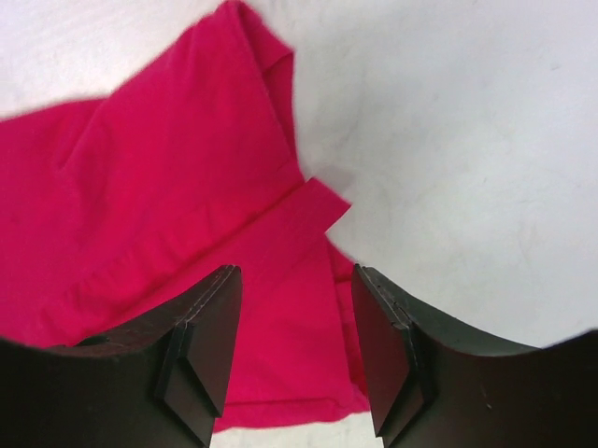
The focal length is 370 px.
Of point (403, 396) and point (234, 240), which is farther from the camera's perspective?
point (234, 240)

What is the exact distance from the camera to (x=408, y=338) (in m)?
0.077

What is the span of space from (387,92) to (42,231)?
0.217 metres

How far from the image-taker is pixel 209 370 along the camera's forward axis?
0.101m

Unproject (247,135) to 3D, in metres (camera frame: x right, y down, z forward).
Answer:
(-0.028, -0.049, 0.205)

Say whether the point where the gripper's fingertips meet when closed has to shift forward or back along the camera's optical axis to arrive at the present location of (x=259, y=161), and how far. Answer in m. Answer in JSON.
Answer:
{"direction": "forward", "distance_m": 0.063}

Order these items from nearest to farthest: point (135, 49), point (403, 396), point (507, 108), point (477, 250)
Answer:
point (403, 396) < point (135, 49) < point (507, 108) < point (477, 250)

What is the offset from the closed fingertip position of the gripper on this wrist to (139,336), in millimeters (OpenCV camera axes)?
(-30, 5, -74)

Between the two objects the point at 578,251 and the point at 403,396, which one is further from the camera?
the point at 578,251

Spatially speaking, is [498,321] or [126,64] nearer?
[126,64]

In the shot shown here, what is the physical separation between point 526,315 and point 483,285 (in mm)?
47

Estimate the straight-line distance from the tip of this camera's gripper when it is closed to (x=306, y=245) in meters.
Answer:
0.084

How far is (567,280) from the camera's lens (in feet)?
0.862

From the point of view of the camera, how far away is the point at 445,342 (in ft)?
0.231

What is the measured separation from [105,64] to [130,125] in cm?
3.3

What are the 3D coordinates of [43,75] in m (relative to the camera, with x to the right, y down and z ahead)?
(-0.133, -0.077, 0.190)

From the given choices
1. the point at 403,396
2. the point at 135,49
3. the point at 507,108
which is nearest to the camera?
the point at 403,396

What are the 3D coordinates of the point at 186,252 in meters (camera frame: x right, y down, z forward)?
(-0.069, 0.018, 0.228)

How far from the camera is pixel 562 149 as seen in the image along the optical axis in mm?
231

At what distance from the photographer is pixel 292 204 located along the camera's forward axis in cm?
22.4

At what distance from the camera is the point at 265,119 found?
0.203m

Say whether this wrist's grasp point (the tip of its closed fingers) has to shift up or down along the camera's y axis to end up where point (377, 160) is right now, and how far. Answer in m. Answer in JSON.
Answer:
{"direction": "up", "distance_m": 0.057}

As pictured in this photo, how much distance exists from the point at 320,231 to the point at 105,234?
130 mm

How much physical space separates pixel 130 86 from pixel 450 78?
0.583 feet

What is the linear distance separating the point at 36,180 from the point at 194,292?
0.524 feet

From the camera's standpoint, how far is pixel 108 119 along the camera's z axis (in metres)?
0.195

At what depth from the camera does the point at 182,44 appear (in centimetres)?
18.6
